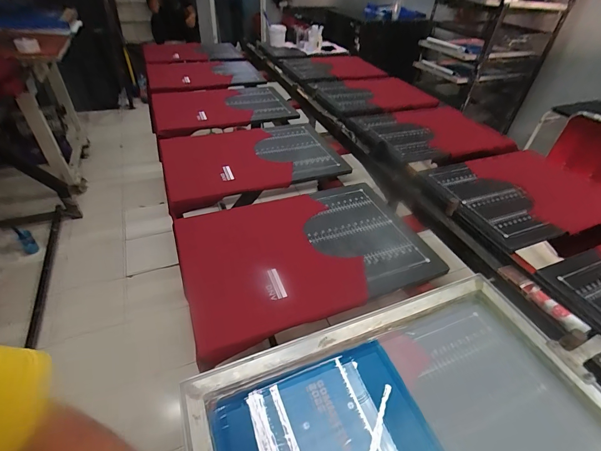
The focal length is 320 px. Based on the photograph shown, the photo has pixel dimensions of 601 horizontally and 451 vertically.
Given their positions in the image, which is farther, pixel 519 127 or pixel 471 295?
pixel 519 127

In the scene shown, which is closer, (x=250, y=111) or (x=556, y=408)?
(x=556, y=408)

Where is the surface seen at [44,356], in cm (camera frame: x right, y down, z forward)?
(-27.1, 13.9, 33.5)

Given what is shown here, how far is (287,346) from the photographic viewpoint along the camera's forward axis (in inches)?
22.51

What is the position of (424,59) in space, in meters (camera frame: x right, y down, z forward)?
(0.867, -1.164, 2.213)

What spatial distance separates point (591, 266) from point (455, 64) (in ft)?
5.58

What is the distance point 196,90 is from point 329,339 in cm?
136.0

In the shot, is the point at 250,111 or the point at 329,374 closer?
the point at 329,374

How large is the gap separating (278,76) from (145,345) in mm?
1614

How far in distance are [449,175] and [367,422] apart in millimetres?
825

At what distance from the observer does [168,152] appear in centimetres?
113.0

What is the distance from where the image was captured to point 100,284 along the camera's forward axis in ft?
5.46

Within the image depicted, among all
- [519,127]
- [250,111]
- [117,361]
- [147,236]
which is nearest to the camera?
[250,111]

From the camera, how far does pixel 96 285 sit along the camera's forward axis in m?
1.66

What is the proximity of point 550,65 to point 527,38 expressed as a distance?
225mm

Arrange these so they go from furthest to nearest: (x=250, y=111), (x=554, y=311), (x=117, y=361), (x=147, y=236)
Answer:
(x=147, y=236), (x=117, y=361), (x=250, y=111), (x=554, y=311)

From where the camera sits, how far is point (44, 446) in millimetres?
314

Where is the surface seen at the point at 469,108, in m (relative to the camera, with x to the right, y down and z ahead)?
(1.260, -0.877, 2.359)

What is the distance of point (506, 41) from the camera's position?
1944 mm

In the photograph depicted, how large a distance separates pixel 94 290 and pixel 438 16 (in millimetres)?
2749

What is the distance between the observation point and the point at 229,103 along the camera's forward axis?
4.730 feet

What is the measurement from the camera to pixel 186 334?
1571 millimetres

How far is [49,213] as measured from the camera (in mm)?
1844
